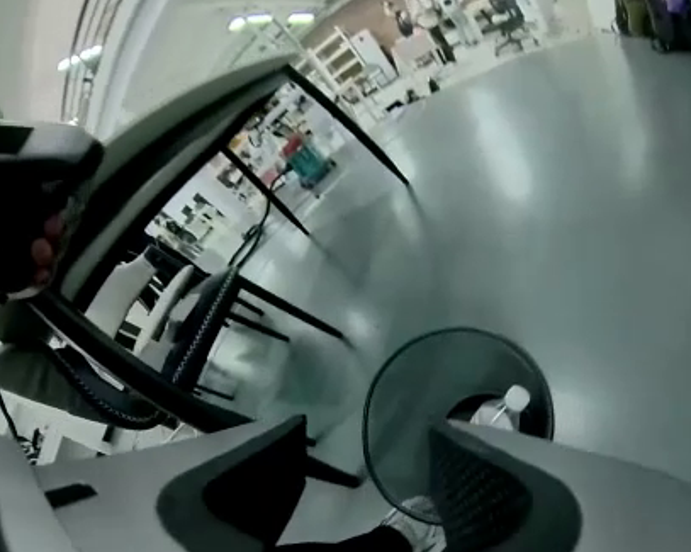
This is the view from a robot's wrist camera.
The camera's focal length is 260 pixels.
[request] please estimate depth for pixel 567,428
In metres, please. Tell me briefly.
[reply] The range from the camera to pixel 567,428 is 0.308 m.
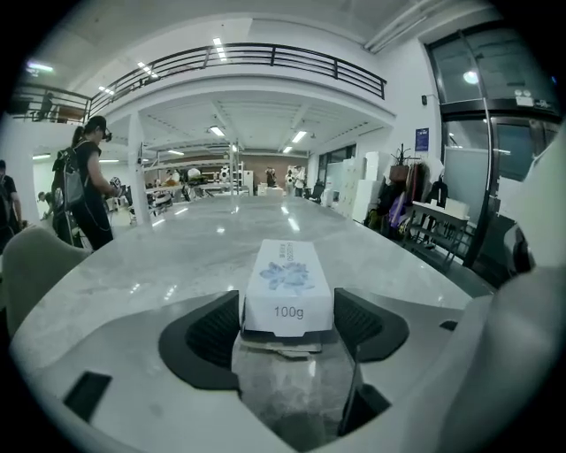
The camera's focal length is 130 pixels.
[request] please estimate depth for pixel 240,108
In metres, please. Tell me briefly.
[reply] The range from the camera to pixel 240,108 is 2.456 m.
